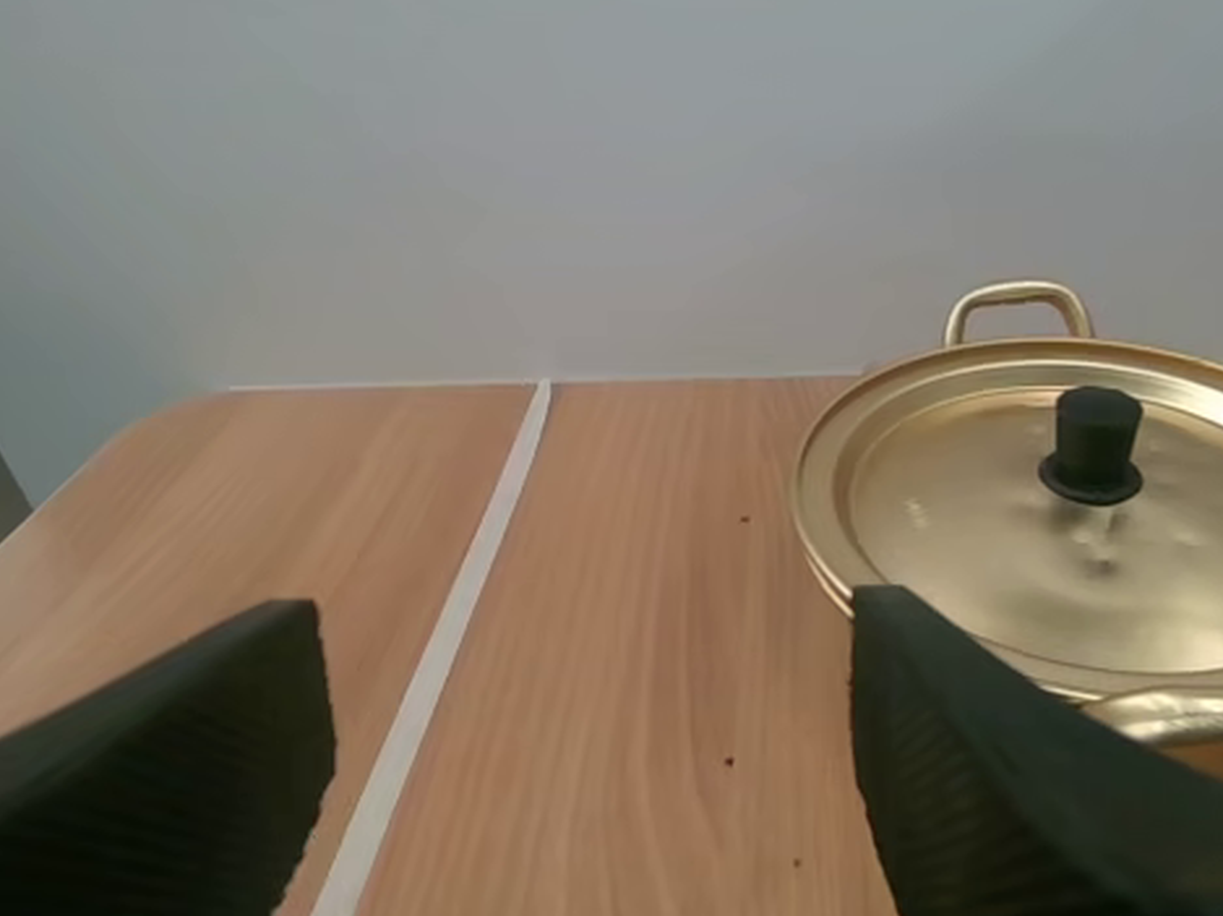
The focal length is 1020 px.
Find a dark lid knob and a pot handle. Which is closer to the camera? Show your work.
Dark lid knob: pixel (1096, 418), depth ≈ 26.8 cm
Pot handle: pixel (1028, 288), depth ≈ 36.3 cm
Depths: 26.8 < 36.3
Closer to the camera: dark lid knob
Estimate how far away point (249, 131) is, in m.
0.46
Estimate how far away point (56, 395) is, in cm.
55.1
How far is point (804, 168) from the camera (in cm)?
45.2
